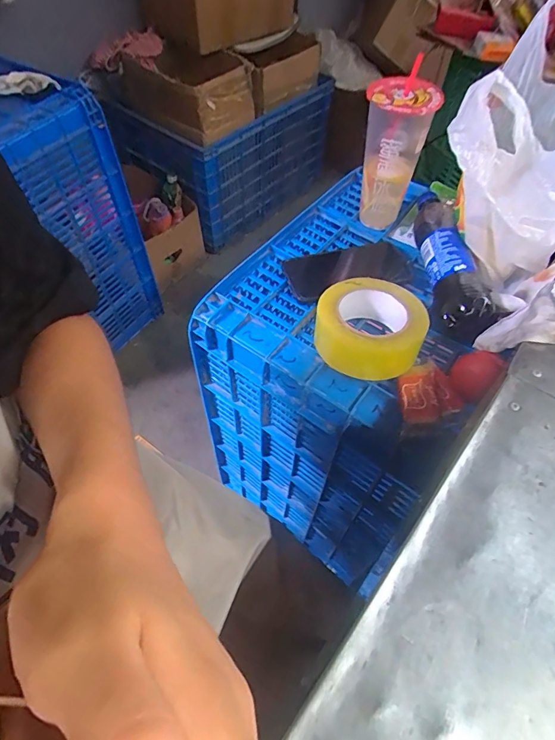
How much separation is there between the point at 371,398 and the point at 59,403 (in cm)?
32.3

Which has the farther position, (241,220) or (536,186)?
(241,220)

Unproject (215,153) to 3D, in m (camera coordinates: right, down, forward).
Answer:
(-0.200, -0.695, 1.384)

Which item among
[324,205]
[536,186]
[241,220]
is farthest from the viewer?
[241,220]

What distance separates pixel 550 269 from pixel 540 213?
2.53 inches

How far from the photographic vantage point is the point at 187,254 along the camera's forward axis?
5.032ft

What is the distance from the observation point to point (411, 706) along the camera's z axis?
0.236m

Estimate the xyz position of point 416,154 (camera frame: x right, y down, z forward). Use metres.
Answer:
(0.186, -0.289, 0.577)

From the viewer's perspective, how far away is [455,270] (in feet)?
1.739

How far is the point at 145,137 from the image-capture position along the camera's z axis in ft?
4.849

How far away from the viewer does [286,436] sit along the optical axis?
0.616m

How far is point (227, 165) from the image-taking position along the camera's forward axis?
1452 millimetres

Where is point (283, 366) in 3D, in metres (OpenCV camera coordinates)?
(0.007, -0.005, 0.508)

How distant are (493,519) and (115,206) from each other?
109.9 centimetres

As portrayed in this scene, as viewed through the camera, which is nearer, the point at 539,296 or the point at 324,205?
the point at 539,296

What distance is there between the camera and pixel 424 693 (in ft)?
0.785

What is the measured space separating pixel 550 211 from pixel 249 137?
1235 mm

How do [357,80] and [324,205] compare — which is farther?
[357,80]

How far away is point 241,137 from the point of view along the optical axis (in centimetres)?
144.2

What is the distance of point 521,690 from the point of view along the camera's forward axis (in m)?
0.239

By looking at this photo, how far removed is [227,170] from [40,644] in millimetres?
1558

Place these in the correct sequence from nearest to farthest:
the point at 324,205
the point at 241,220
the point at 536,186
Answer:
the point at 536,186, the point at 324,205, the point at 241,220

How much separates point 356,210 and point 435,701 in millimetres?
633
